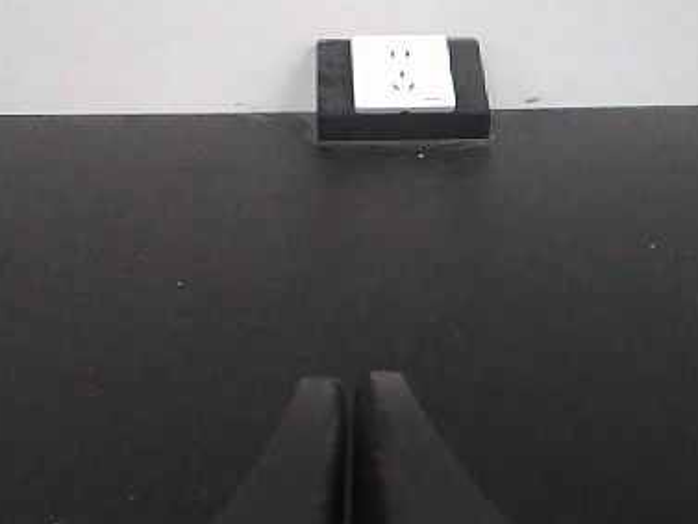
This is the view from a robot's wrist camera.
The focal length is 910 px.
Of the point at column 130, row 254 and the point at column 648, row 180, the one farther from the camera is the point at column 648, row 180.
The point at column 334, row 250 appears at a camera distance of 56.8 cm.
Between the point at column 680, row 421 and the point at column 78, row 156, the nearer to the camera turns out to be the point at column 680, row 421.
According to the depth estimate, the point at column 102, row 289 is 52.0 cm from the camera.
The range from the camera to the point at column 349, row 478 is 11.2 cm.
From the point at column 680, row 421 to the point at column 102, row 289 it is 31.1 cm.
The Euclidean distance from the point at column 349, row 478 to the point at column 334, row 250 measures 45.8 cm.
